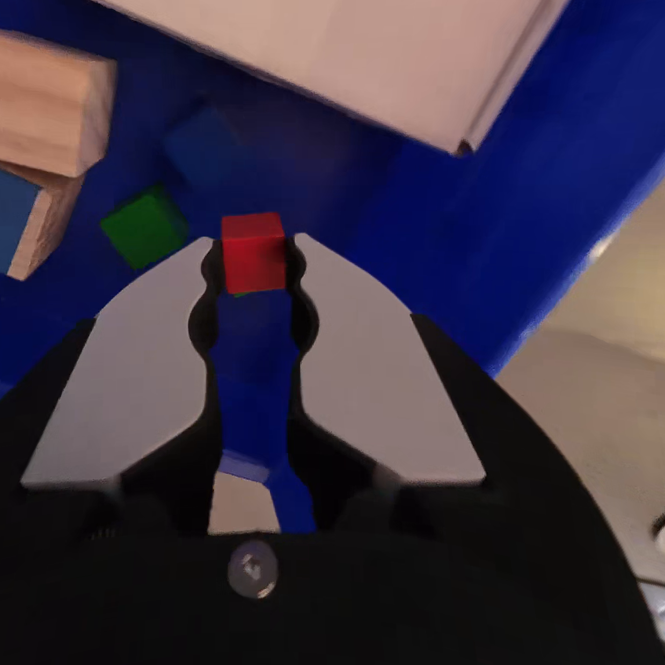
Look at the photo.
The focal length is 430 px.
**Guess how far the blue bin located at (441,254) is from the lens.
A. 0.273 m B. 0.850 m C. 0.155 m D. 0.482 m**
C

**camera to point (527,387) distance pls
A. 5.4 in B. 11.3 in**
B

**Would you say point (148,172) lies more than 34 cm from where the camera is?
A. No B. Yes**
A

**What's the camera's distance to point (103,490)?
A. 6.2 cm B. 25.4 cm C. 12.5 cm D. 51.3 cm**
A

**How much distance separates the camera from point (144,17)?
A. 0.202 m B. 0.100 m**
B

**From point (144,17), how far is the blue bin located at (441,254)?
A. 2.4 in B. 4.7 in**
B

